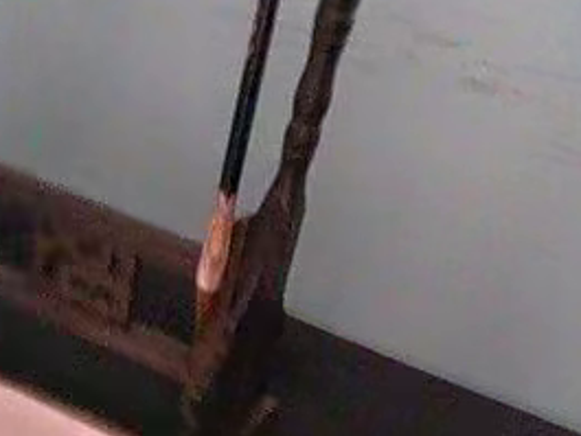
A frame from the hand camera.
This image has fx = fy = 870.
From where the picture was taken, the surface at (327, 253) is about 0.500 m away.
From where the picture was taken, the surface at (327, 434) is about 0.420 m away.
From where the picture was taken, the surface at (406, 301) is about 0.488 m away.
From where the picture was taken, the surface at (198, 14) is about 0.488 m away.
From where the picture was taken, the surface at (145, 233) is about 0.340 m away.
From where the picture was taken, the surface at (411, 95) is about 0.452 m away.
